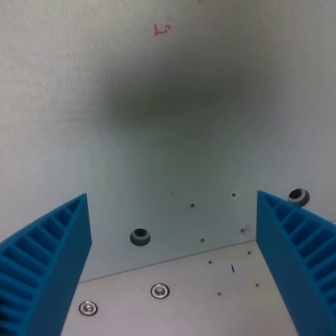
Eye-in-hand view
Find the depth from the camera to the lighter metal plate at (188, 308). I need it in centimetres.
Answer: 41.1 centimetres
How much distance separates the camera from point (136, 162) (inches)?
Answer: 13.6 inches
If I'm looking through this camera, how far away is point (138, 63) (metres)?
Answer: 0.312 metres
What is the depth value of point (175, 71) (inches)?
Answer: 12.4 inches
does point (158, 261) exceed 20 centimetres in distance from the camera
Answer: Yes
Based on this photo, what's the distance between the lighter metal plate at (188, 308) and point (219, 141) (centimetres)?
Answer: 17.4 centimetres
